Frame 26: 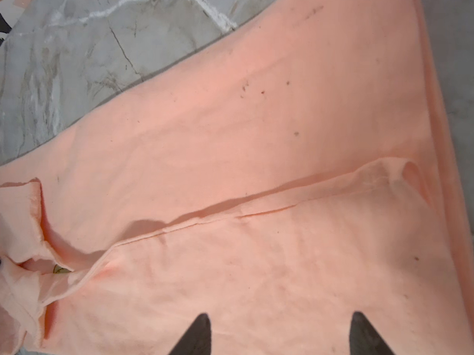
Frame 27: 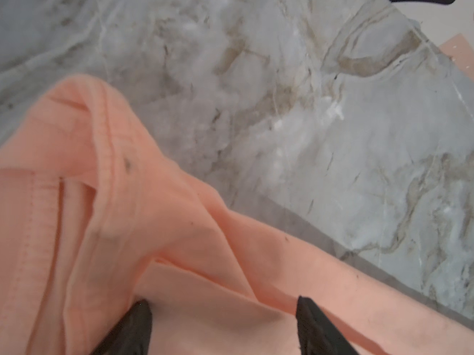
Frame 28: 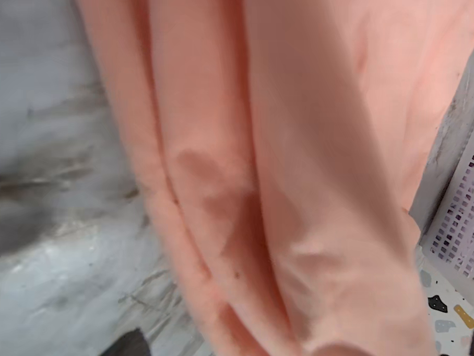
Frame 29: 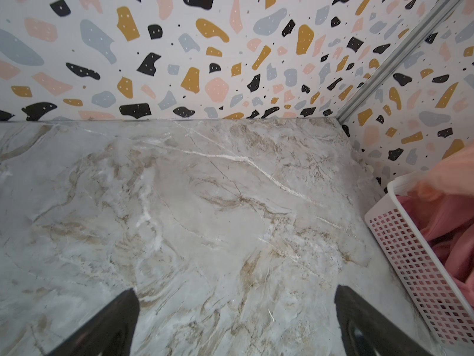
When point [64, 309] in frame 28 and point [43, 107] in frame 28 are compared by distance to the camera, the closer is point [43, 107] in frame 28.
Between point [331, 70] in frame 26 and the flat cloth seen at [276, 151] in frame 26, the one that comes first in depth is point [331, 70] in frame 26.
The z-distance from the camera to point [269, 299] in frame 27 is 11 cm.
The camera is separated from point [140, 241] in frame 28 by 13 cm.
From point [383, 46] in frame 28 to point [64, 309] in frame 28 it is 14 cm.
